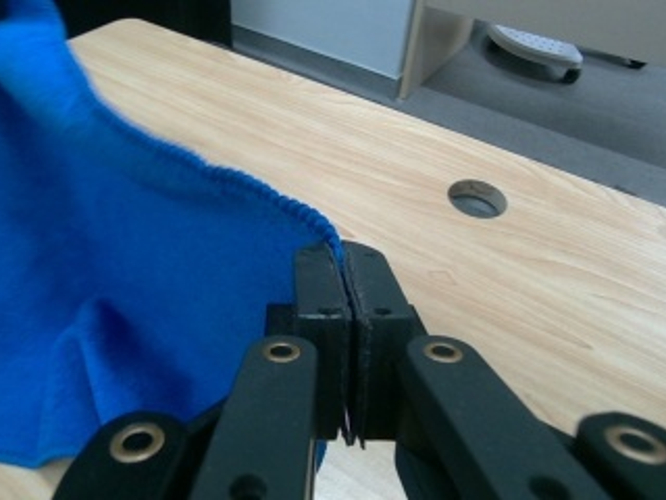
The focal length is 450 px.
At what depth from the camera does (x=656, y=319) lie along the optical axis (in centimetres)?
32.8

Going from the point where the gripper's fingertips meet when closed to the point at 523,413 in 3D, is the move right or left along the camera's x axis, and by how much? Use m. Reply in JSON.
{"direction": "right", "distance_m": 0.025}

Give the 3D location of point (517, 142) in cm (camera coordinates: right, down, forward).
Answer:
(57.9, -34.1, 148.5)

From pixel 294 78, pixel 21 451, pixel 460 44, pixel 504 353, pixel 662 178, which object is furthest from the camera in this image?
pixel 460 44

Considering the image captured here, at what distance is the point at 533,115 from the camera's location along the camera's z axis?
1602 millimetres

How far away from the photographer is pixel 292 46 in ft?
5.609

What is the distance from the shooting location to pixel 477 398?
0.061m

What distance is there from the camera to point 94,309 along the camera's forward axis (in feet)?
0.856

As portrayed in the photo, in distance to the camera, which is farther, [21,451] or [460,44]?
[460,44]

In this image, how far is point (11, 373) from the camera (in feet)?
0.812

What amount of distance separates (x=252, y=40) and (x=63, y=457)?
1.790 meters

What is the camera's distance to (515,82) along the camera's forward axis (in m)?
1.750

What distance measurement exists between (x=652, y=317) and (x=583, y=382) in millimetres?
83

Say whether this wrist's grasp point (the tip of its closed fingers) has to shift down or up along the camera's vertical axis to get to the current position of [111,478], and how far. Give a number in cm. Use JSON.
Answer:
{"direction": "down", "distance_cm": 1.9}

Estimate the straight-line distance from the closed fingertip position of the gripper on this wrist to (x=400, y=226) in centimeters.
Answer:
26.6

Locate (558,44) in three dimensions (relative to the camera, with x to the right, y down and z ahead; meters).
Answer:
(0.830, -0.760, 1.739)

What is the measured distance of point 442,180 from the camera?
41.4 cm

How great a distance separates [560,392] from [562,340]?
3.9 centimetres

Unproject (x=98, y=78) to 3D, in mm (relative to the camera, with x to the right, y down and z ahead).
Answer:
(-273, -200, 503)

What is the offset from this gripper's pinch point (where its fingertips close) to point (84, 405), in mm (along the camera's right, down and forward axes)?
(-138, 81, 128)

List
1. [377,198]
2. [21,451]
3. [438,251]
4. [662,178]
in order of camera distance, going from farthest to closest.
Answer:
[662,178]
[377,198]
[438,251]
[21,451]

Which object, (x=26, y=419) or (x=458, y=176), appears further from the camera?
(x=458, y=176)

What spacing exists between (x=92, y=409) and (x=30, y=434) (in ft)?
0.122

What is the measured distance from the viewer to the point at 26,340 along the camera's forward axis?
25.2 cm

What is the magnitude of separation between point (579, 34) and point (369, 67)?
64.4 cm

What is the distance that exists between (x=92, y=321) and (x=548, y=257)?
32.6 cm
